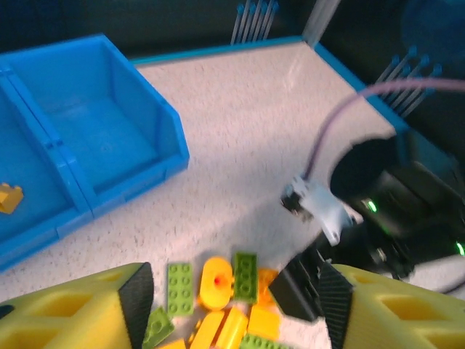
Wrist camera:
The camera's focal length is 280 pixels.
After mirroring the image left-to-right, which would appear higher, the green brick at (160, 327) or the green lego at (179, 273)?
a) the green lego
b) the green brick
a
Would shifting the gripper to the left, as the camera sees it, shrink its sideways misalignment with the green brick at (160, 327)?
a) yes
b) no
a
